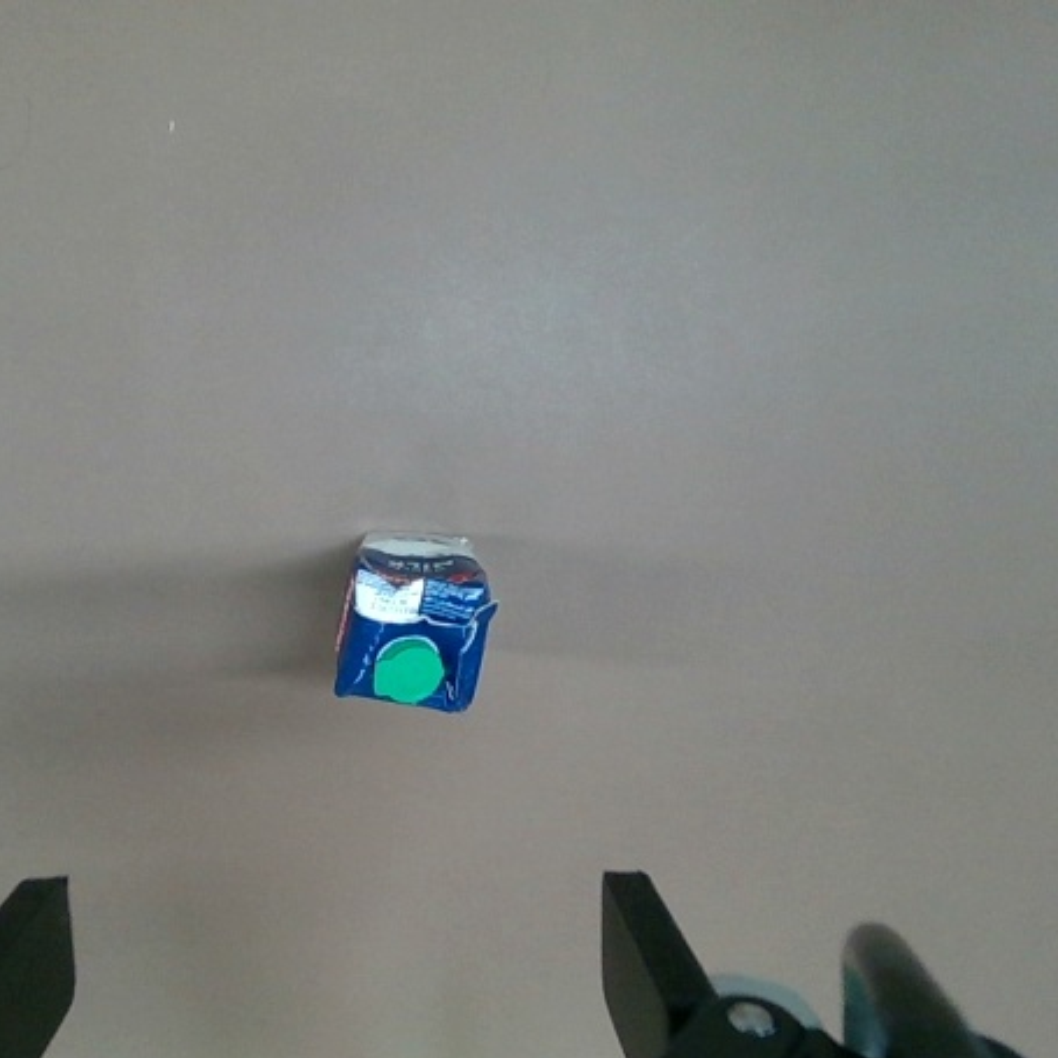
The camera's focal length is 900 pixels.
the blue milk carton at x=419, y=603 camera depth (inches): 17
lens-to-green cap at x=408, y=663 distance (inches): 17
